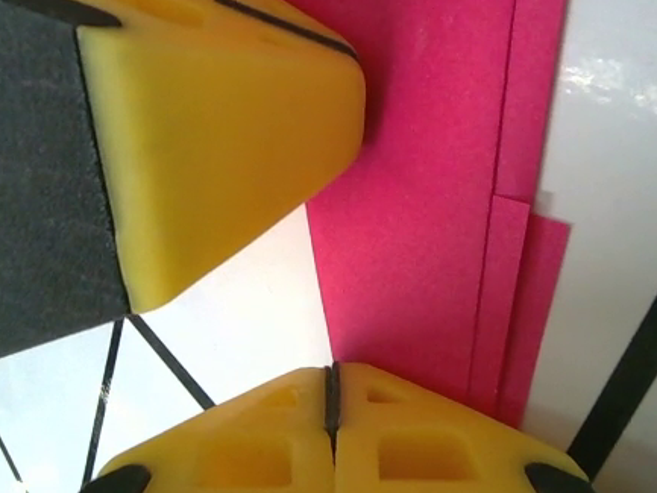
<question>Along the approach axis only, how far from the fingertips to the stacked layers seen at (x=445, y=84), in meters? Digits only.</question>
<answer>0.009</answer>
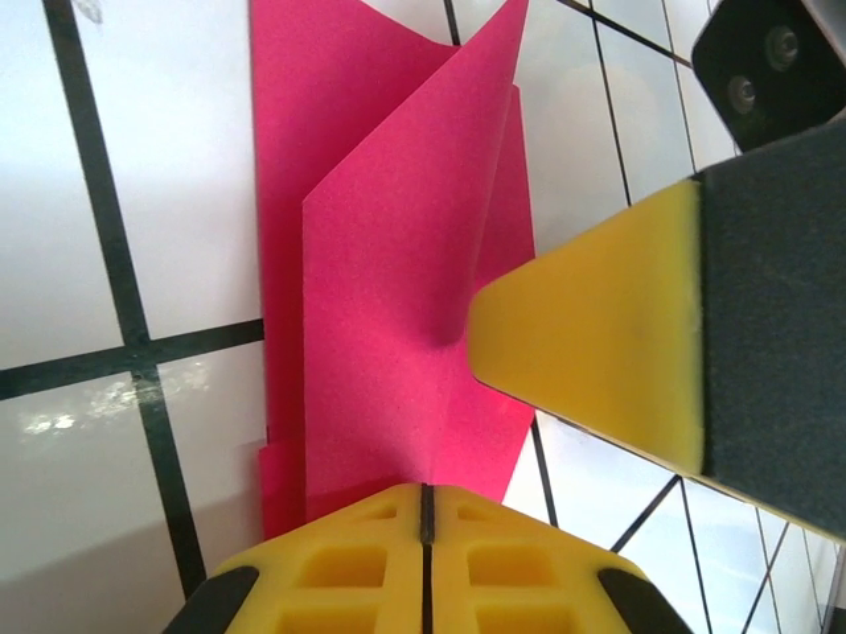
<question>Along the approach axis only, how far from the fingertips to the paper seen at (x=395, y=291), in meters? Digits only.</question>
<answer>0.029</answer>
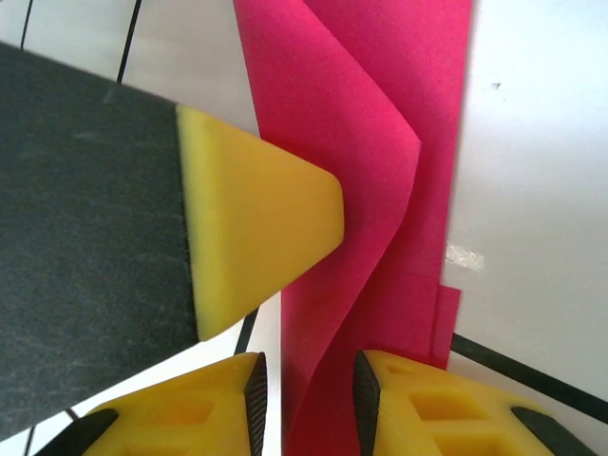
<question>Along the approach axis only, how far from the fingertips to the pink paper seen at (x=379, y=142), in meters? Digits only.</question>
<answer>0.022</answer>
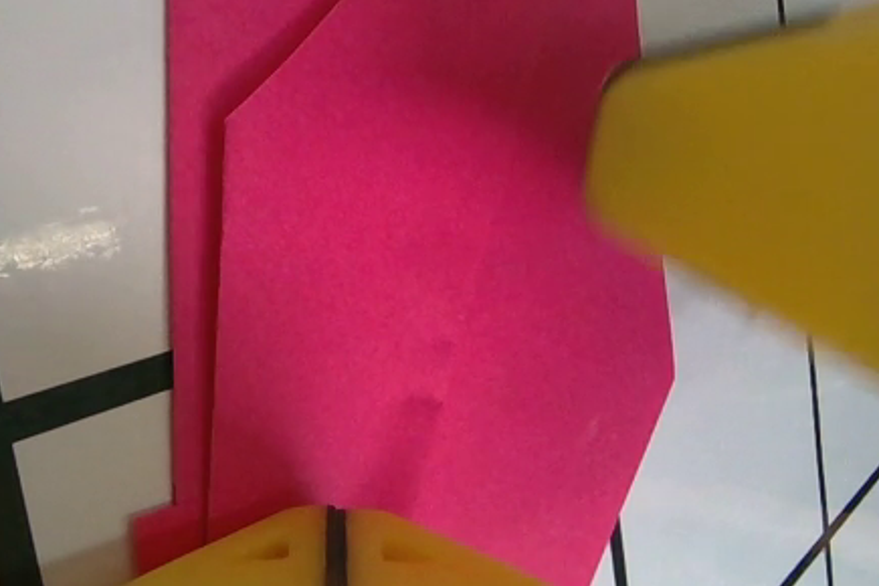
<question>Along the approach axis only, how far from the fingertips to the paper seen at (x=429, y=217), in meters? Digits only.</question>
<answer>0.033</answer>
